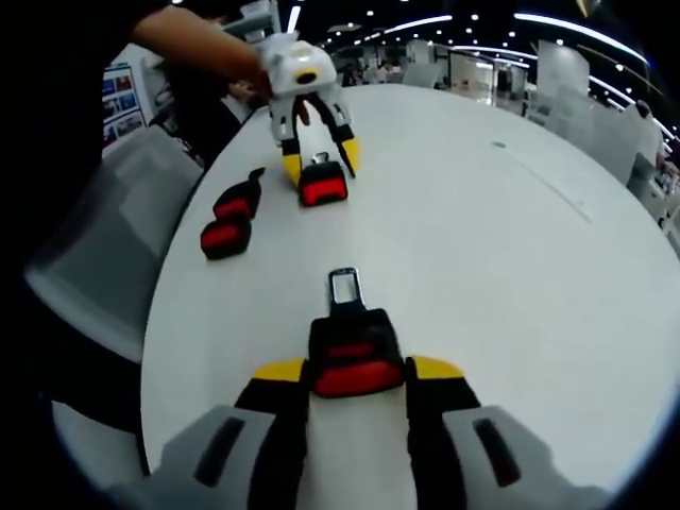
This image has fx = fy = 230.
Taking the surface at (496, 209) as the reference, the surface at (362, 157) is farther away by 111 millimeters.
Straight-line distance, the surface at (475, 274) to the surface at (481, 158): 259 millimeters.
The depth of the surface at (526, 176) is 258 millimeters.
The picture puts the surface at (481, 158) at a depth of 299 millimeters.
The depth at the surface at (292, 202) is 258 millimeters.
